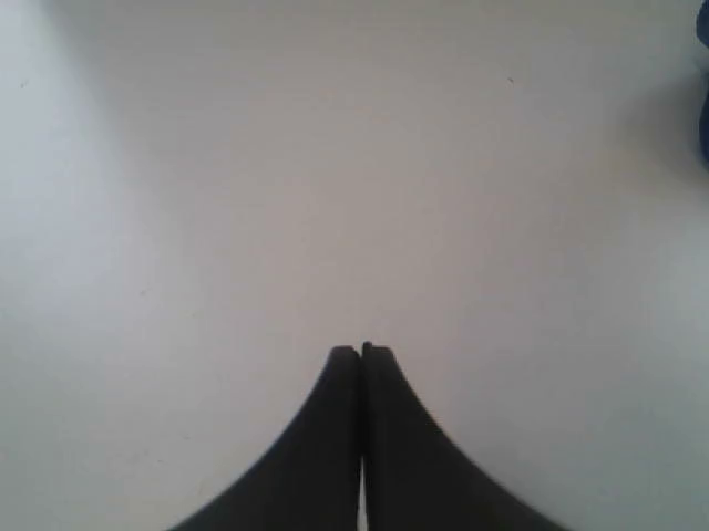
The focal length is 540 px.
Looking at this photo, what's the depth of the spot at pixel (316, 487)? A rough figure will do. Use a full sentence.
The spot at pixel (316, 487) has a depth from the camera of 7 centimeters.

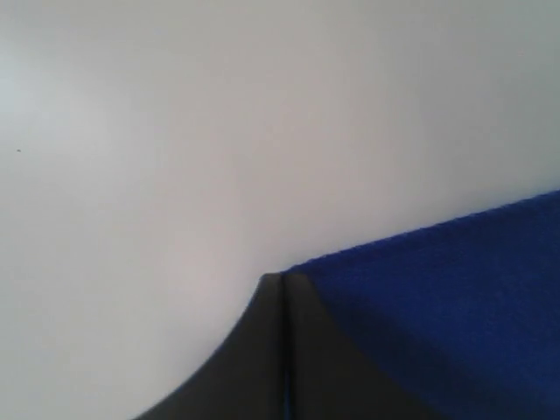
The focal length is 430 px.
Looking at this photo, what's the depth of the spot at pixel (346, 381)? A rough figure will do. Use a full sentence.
The spot at pixel (346, 381) has a depth from the camera of 7 centimeters.

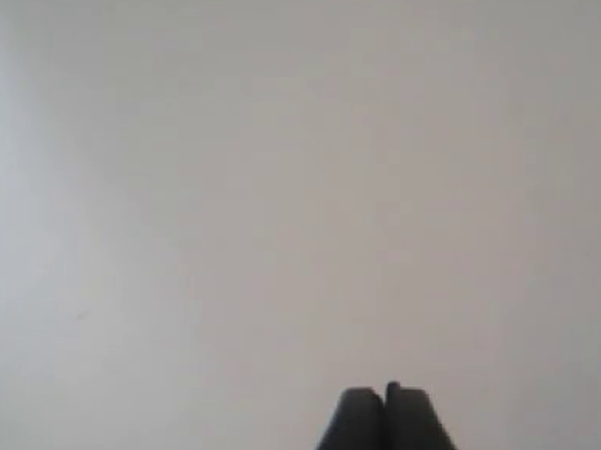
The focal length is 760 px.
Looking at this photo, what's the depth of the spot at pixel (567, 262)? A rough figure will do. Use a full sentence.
The spot at pixel (567, 262) has a depth from the camera of 27 centimeters.

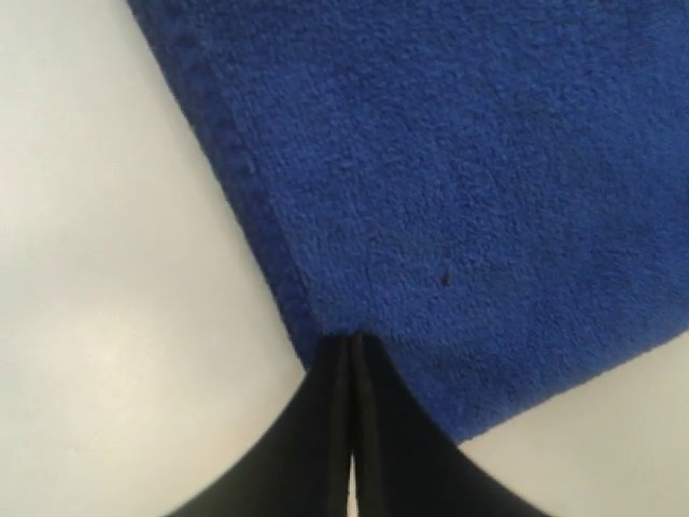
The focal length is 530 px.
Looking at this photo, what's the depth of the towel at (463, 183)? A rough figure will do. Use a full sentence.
The towel at (463, 183) has a depth from the camera of 12 centimeters.

